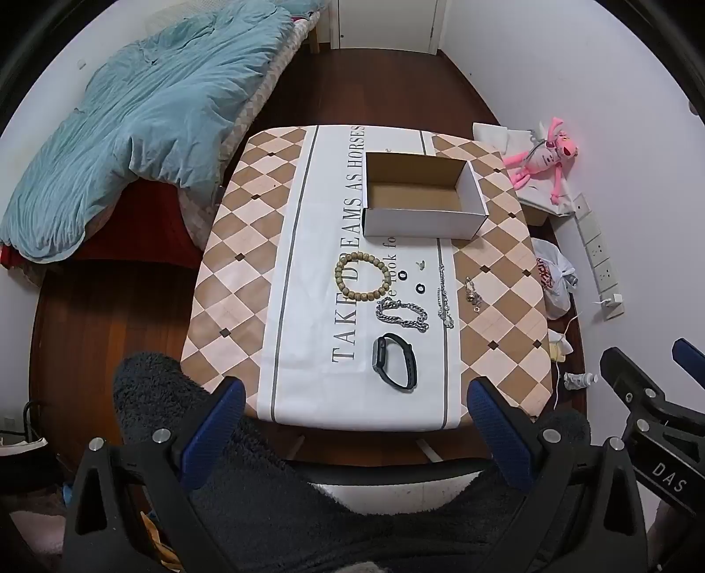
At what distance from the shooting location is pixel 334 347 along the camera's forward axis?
0.352m

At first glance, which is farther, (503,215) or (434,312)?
(503,215)

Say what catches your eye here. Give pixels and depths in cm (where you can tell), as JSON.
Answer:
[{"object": "small charm chain", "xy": [472, 296]}, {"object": "empty open cardboard box", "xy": [420, 196], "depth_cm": 43.3}, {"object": "wooden bead bracelet", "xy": [361, 276]}, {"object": "thin silver chain", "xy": [444, 295]}, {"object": "blue quilt", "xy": [132, 124]}, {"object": "thick silver chain", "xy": [401, 314]}]

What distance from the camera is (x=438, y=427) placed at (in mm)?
322

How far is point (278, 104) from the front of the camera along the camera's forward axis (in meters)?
1.231

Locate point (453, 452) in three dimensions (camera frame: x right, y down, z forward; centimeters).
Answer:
(28.8, 44.3, 65.6)

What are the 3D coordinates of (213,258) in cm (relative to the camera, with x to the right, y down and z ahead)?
(-22.8, -6.6, 39.5)

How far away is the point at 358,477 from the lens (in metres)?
0.322

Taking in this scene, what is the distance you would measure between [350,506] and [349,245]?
38.0 cm

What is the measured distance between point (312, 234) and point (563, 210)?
36.43 inches

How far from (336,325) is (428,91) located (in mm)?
1739

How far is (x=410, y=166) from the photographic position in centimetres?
40.6

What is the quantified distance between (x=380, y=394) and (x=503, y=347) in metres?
0.193

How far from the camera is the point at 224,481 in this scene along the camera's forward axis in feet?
0.727

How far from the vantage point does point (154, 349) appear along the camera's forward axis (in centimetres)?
77.6

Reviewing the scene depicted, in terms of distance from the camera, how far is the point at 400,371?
1.120ft

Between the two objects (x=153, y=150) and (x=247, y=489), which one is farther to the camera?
(x=153, y=150)

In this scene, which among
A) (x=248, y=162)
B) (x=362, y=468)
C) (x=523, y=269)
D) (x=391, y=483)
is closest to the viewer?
(x=391, y=483)
